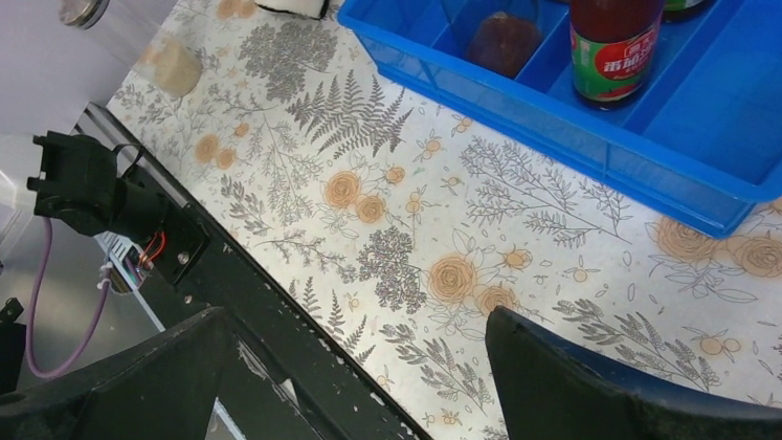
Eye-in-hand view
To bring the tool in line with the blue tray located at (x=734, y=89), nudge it right.
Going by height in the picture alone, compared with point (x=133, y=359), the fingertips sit higher.
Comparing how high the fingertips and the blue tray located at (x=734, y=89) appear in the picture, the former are lower.
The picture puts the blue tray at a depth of 32 cm.
